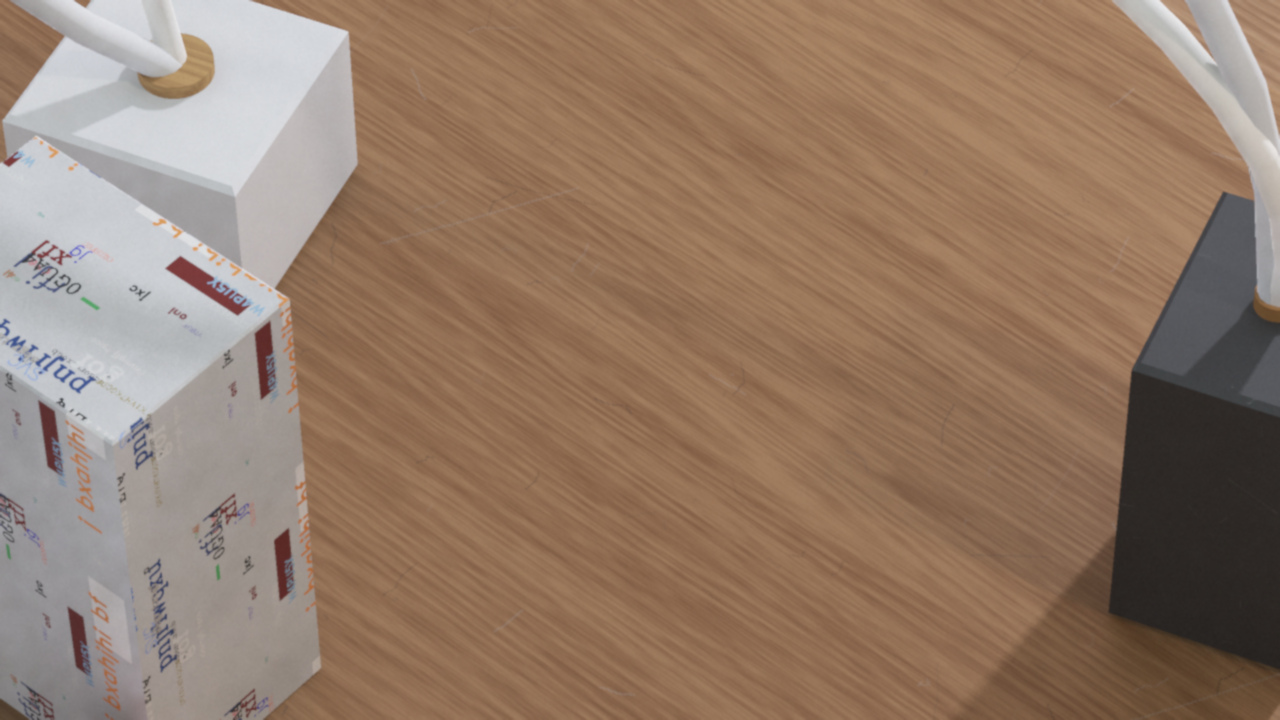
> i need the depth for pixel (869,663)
1.54 m
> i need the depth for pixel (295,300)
1.64 m
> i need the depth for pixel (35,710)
1.52 m
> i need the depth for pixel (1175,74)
1.70 m
